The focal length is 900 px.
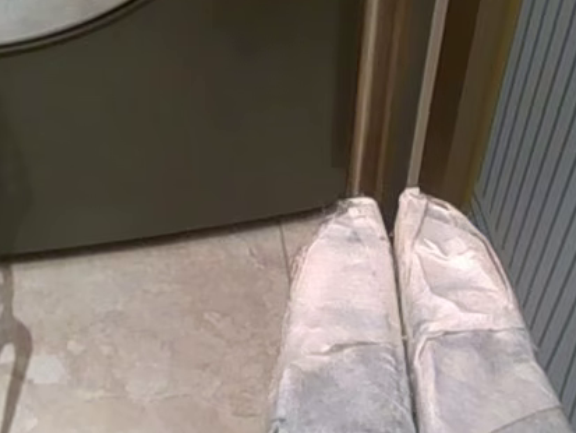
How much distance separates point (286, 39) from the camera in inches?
32.79

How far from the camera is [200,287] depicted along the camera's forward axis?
3.222 feet

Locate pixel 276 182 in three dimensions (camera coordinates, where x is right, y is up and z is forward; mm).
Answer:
(-12, 36, 977)

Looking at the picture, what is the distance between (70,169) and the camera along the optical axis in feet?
2.95

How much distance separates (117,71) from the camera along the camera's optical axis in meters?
0.82

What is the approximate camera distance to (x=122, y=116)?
0.86m

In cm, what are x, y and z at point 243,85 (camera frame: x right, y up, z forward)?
(-4.2, 12.2, 86.1)

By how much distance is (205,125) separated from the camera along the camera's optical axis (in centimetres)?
88.9

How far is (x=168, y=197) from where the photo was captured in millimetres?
954

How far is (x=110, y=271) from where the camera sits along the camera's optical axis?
3.261 ft

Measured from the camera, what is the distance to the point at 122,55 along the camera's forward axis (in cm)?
80.2
